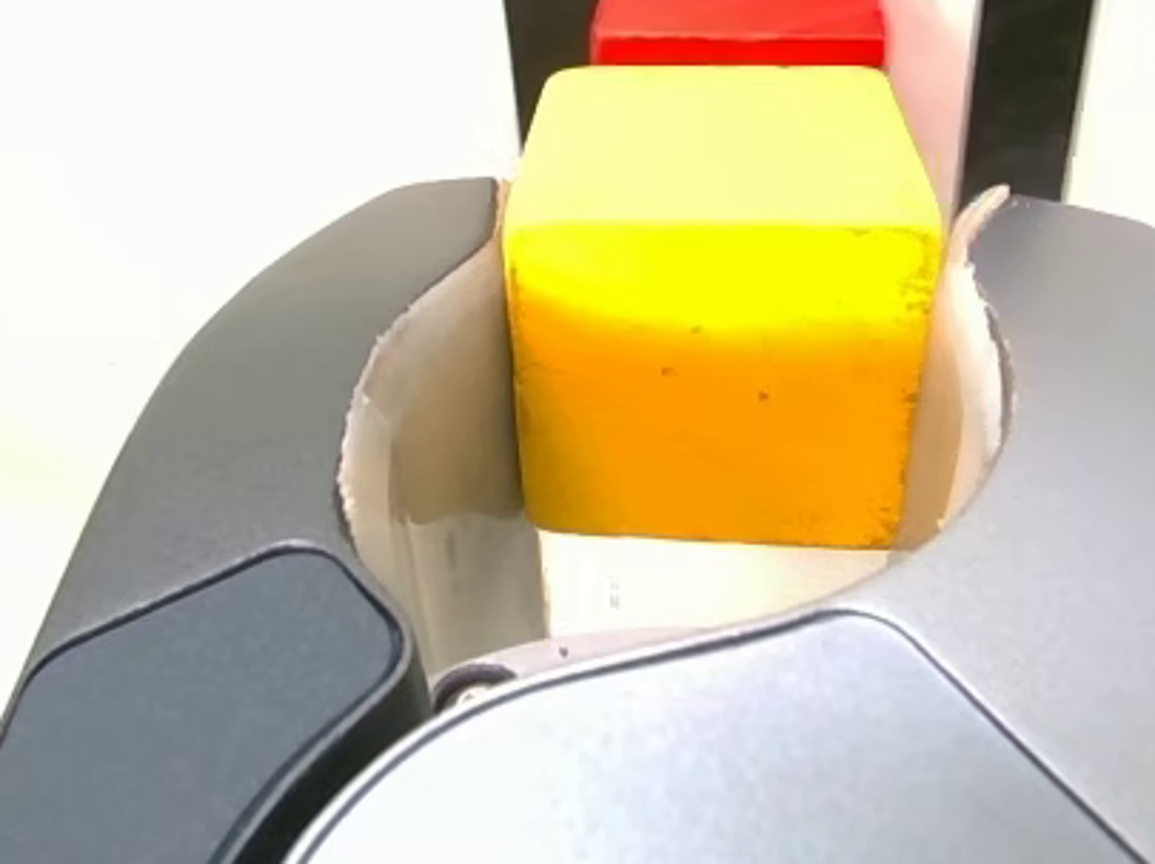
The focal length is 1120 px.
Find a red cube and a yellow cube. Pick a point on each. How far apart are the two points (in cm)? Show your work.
Red cube: pixel (680, 7), depth: about 16.0 cm
Yellow cube: pixel (725, 235), depth: about 9.8 cm
Gap in the image plane: about 3.7 cm
Depth gap = 16.0 - 9.8 = 6.2 cm
Total distance = sqrt(gap in the image plane^2 + depth gap^2) = sqrt(3.7^2 + 6.2^2) = 7.2 cm
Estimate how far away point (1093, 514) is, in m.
0.067
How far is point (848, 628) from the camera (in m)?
0.061
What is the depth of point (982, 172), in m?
0.196
